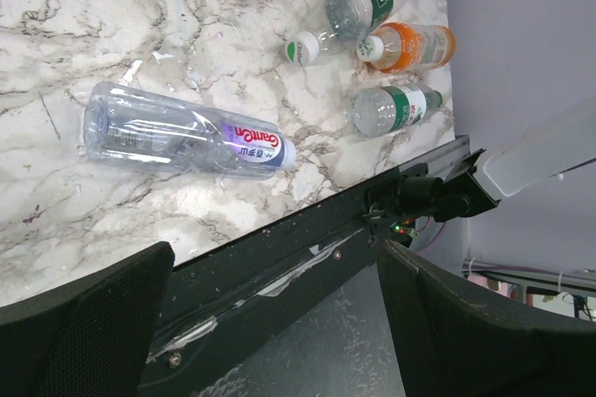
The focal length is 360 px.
(1) Counting sideways only, which of the white-capped bottle at (150, 131) or the orange bottle at (403, 47) sits farther from the right side of the frame?
Solution: the white-capped bottle
(2) If this image loads line by line from the top down, which of the white-capped bottle at (150, 131) or the orange bottle at (403, 47) appears on screen first?
Solution: the orange bottle
(3) To close the gap between the white-capped bottle at (150, 131) and the orange bottle at (403, 47) by moving only the white-capped bottle at (150, 131), which way should the arm slide it in the image, right or left?
Solution: right
(4) Would the orange bottle at (403, 47) have a bigger row number than the white-capped bottle at (150, 131) in an image array where row 0 is the top?
Solution: no
